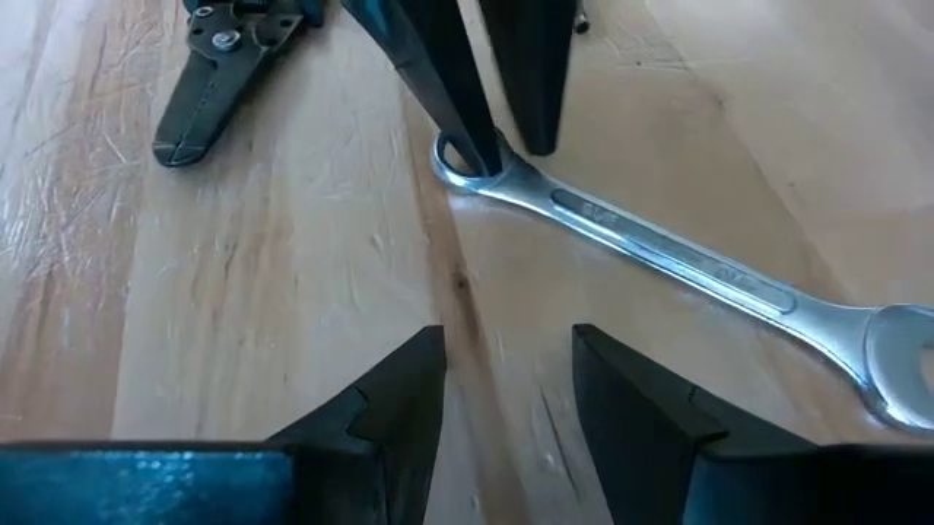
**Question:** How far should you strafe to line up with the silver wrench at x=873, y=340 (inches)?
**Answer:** right 3.1 in

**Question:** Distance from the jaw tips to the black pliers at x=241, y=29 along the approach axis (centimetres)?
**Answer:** 6.3 cm

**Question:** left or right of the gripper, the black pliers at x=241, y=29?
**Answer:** left

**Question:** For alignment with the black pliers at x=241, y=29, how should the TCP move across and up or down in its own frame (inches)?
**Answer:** left 3.2 in, up 2.9 in

